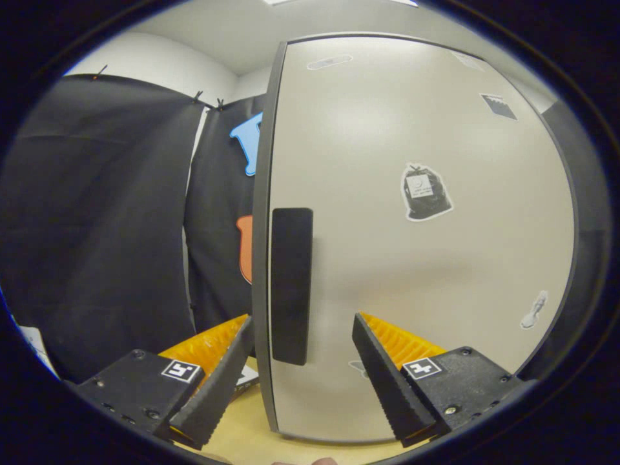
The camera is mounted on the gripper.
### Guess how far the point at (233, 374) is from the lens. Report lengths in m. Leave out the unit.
0.08

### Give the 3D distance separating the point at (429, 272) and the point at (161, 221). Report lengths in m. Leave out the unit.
0.78

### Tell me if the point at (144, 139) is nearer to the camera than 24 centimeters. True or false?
false

